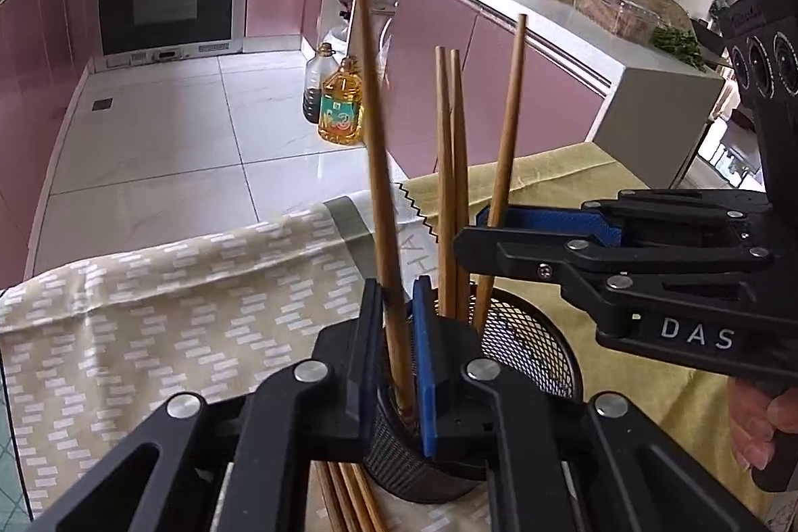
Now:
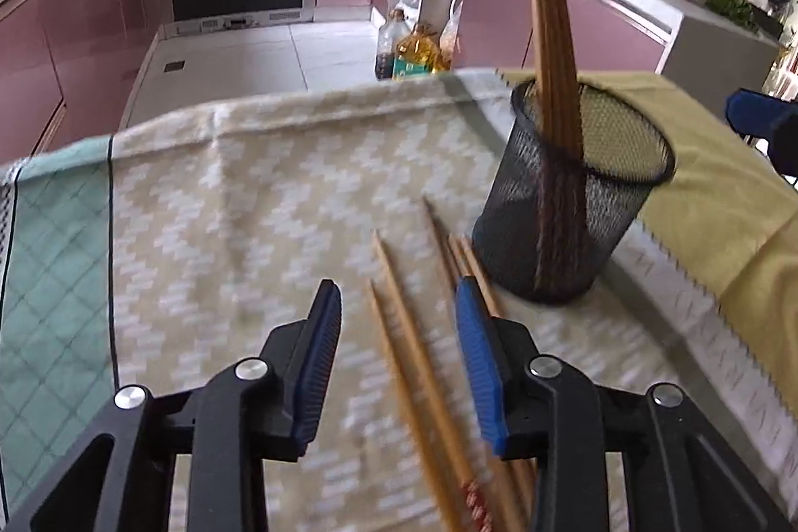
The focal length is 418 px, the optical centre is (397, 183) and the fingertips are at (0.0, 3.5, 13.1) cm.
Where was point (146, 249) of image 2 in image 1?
[43, 443]
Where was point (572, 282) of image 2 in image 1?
[457, 493]
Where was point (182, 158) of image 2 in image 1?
[60, 337]
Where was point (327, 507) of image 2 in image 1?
out of view
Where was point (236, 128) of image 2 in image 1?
[106, 301]
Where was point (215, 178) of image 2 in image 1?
[92, 366]
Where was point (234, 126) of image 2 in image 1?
[105, 299]
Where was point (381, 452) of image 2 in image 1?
out of view
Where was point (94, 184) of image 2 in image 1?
out of view
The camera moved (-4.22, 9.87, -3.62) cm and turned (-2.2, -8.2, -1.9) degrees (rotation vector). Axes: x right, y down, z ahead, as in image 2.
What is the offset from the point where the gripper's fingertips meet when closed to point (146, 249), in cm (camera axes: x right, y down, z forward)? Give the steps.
Match in image 1: (43, 443)
Lens distortion: too large to triangulate
Estimated depth: about 20.3 cm
Right of the camera: about -14.1 cm
Down from the camera: about 3.7 cm
From the fingertips = (right, down, depth) - fingertips = (-14.1, 3.7, 20.3) - (0.0, 3.5, 13.1) = (-14.1, 0.2, 7.2) cm
Would the fingertips close on that exact spot? no
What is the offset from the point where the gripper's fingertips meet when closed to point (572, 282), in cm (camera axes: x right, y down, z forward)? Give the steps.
Match in image 1: (457, 493)
Lens distortion: too large to triangulate
Estimated depth: about 20.4 cm
Right of the camera: about 9.4 cm
Down from the camera: about 5.2 cm
From the fingertips = (right, down, depth) - fingertips = (9.4, 5.2, 20.4) - (0.0, 3.5, 13.1) = (9.4, 1.7, 7.3) cm
Would the fingertips close on that exact spot? no
